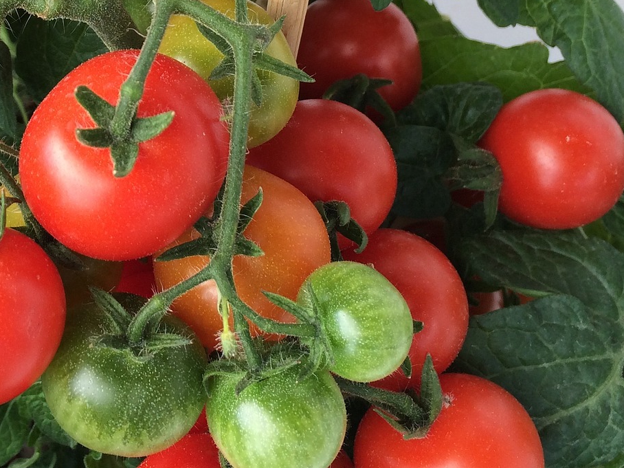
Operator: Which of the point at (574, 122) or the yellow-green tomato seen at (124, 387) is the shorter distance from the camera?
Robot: the yellow-green tomato seen at (124, 387)
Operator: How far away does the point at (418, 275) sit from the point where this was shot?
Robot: 28.8 cm
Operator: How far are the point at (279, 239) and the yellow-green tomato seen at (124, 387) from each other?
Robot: 3.9 cm
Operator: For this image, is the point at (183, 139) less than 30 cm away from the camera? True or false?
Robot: true
